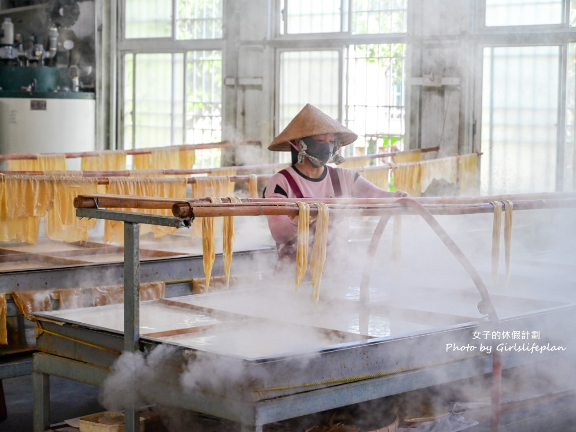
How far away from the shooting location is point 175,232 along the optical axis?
255 inches

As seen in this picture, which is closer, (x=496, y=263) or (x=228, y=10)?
(x=496, y=263)

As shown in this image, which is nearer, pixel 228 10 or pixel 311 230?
pixel 311 230

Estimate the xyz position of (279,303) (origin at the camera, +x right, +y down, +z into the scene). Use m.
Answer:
(-0.04, 0.42, 3.87)

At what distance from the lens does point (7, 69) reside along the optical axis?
10.5 metres

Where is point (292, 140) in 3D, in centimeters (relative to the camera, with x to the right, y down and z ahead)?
(2, -39, 416)

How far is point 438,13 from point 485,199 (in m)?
5.24

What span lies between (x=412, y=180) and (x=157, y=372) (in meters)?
4.62

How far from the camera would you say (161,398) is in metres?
2.93

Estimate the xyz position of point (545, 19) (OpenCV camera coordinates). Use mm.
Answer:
(2543, -1938, 7941)

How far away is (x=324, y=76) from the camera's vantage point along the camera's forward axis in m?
9.67

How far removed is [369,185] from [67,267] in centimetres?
177

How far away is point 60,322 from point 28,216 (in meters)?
2.26

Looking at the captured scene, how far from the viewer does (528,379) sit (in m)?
4.06

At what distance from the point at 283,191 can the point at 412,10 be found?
17.5ft

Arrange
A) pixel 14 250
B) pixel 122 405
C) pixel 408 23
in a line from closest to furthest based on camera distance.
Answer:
pixel 122 405 → pixel 14 250 → pixel 408 23

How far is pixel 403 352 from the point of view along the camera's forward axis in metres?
2.99

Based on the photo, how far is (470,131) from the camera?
8.50 m

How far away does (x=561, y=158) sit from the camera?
26.4ft

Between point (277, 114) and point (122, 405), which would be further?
point (277, 114)

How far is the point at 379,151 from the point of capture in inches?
367

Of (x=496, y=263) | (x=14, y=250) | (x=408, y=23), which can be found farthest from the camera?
(x=408, y=23)

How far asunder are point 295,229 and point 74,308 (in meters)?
1.08
